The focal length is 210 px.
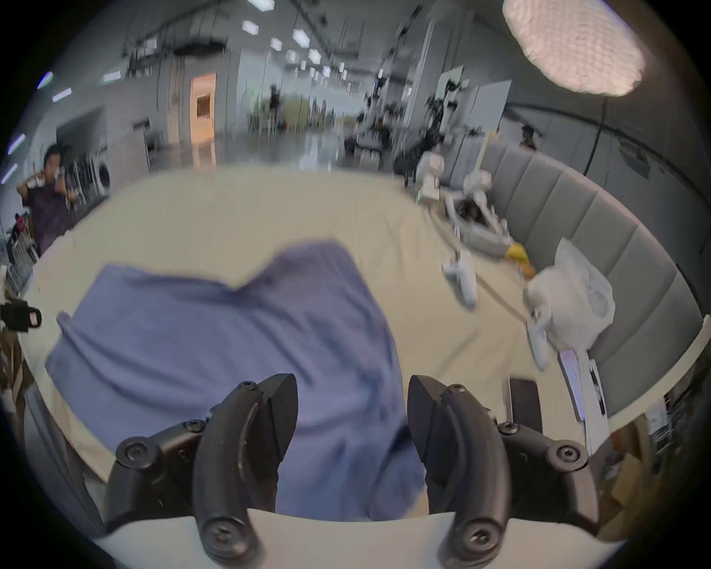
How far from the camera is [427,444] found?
2.89 inches

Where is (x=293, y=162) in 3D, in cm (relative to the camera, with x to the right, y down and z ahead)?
(-95.3, -187.1, 279.5)

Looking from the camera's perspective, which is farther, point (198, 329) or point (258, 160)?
point (258, 160)

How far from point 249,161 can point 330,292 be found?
355.8cm

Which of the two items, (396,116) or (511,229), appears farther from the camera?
(396,116)

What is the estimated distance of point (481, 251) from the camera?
526 mm

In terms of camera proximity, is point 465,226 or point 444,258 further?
point 465,226

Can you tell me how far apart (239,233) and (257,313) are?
0.787 feet

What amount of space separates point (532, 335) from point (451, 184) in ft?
10.70

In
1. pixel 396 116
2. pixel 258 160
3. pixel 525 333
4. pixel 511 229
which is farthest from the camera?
pixel 396 116

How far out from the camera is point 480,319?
0.35 meters

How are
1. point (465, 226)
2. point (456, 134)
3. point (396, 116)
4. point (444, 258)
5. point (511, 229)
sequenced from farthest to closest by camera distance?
1. point (396, 116)
2. point (456, 134)
3. point (511, 229)
4. point (465, 226)
5. point (444, 258)

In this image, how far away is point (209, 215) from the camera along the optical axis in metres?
0.47

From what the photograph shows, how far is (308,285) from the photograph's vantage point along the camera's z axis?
0.34m

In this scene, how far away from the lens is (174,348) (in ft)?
0.71

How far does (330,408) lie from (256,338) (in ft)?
0.45

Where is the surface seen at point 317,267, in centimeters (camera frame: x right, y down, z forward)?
(-6.8, -3.2, 37.3)

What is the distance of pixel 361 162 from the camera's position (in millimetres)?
3026

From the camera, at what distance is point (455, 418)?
6.2 centimetres

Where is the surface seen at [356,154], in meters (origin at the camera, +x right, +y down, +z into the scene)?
(0.007, -2.326, 3.294)

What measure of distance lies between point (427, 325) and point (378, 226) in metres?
0.30

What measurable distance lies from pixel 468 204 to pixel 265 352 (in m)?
0.76

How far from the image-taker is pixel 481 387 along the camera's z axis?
10.05 inches
